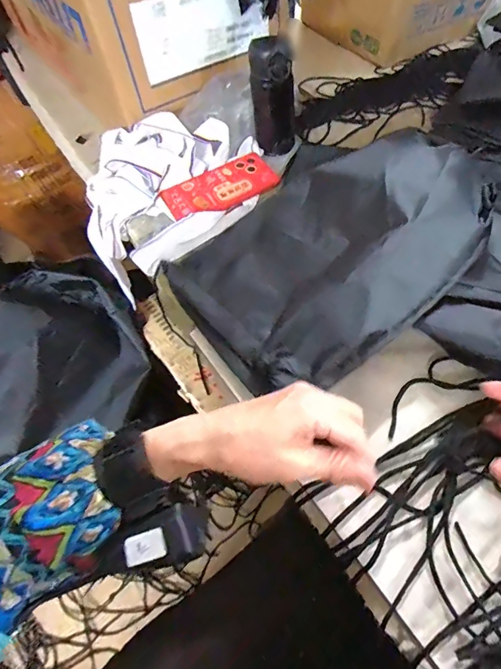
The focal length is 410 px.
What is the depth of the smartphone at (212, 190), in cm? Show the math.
Opposite edges: (169, 213), (271, 167)
Actual size across the line of sight ≈ 16.4 cm
Size in the image = sqrt((271 - 169)^2 + (213 - 167)^2) = 112 px
Distance = focal length * actual size / size in the image = 410 * 16.4 / 112 = 60.0 cm
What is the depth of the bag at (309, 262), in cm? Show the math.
Opposite edges: (215, 349), (479, 161)
Actual size across the line of sight ≈ 38.0 cm
Size in the image = sqrt((479 - 215)^2 + (349 - 161)^2) = 324 px
Distance = focal length * actual size / size in the image = 410 * 38.0 / 324 = 48.1 cm
